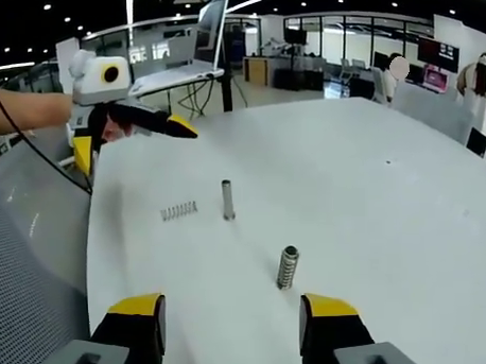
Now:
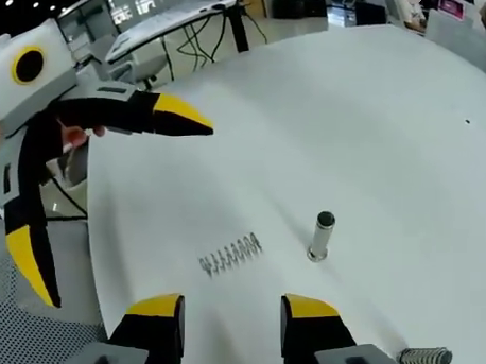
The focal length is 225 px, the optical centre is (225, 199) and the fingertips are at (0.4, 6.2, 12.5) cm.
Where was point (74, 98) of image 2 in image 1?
[123, 104]
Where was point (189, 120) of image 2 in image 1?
[187, 129]
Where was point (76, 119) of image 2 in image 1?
[118, 119]
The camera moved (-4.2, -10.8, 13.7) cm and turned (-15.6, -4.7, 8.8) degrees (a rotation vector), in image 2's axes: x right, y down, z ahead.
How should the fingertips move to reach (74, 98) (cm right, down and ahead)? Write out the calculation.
In image 1: (123, 104)
Lens distortion: too large to triangulate
Depth by eye ~ 13.3 cm
Right of the camera ~ -11.7 cm
Down from the camera ~ -7.9 cm
Offset = (right, down, depth) - fingertips = (-11.7, -7.9, 13.3) - (0.4, 6.2, 12.5) = (-12.1, -14.1, 0.8) cm
Would closing now pinch that exact spot? no
